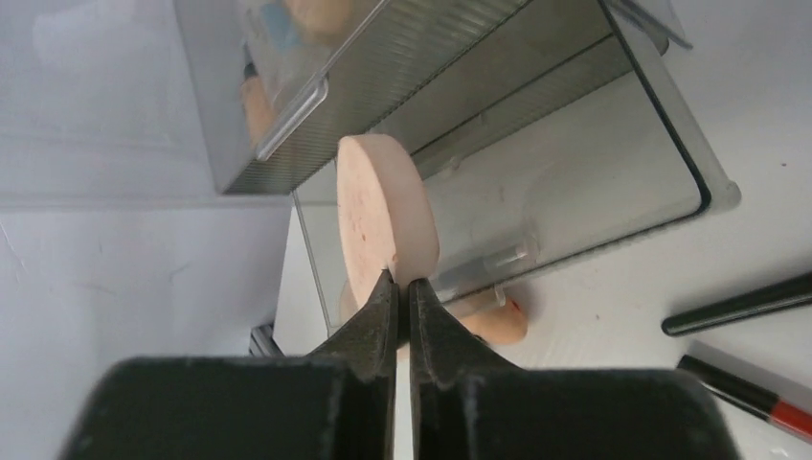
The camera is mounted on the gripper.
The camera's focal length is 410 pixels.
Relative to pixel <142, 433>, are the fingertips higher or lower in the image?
higher
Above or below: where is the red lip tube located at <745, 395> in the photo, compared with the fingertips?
below
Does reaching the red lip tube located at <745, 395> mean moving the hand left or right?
right
